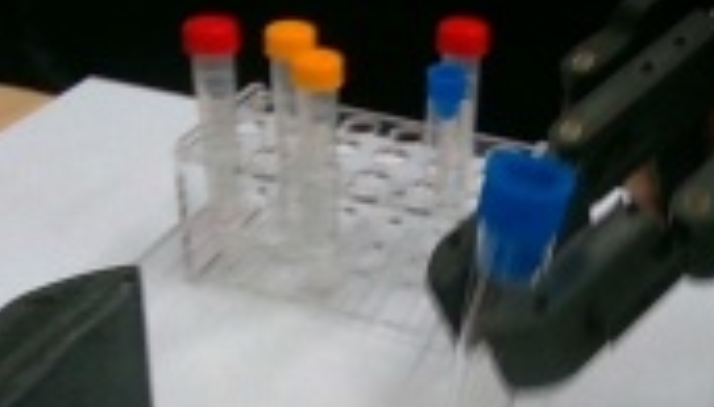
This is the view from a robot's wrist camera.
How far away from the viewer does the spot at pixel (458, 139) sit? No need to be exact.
42 centimetres
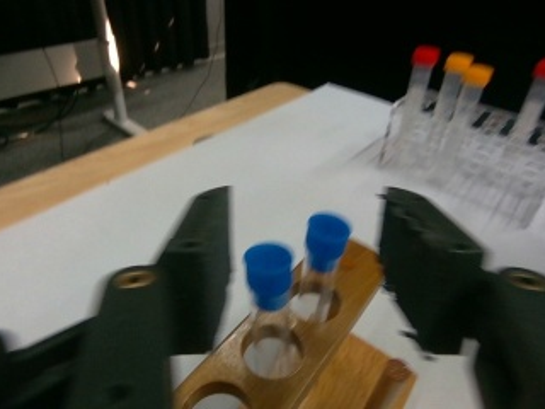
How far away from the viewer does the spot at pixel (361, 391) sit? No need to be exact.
20 centimetres
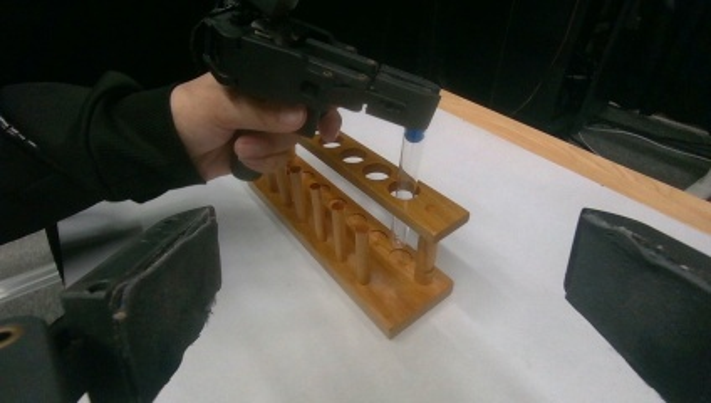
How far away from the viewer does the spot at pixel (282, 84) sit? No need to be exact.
19 centimetres
